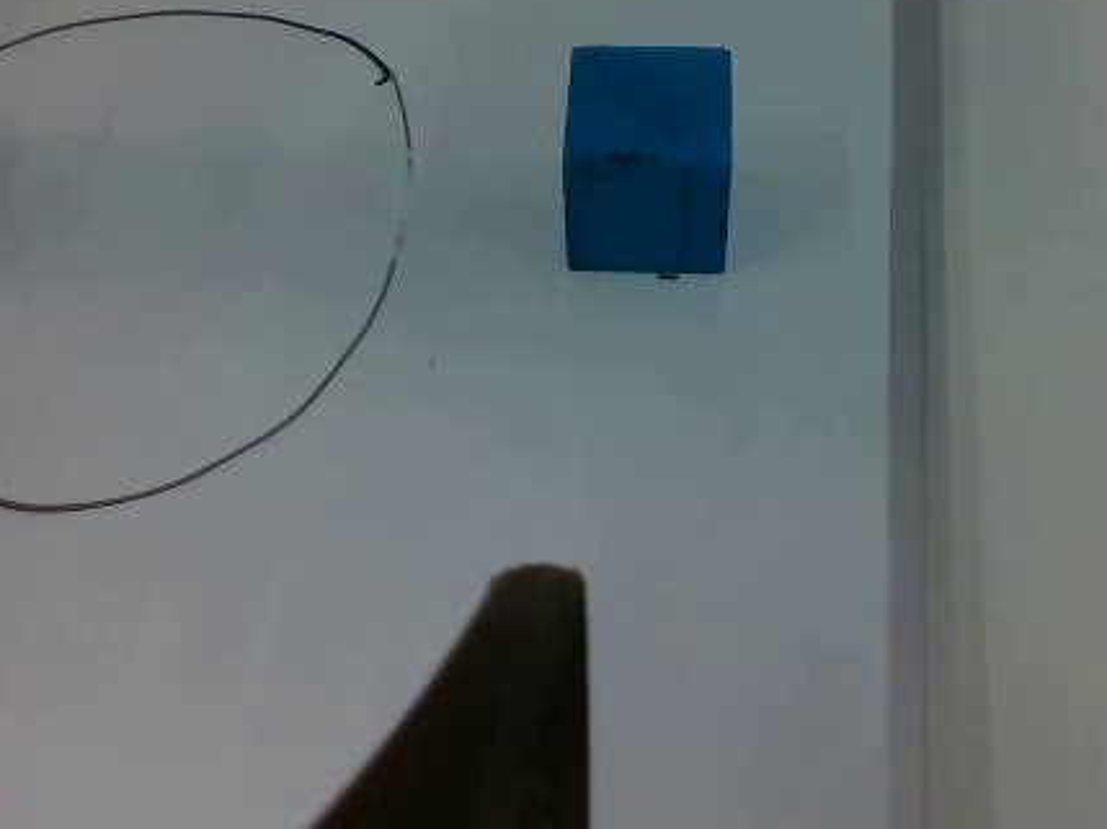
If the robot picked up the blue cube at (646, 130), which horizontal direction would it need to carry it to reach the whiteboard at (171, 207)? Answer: left
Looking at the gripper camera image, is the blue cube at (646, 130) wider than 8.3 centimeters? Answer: no
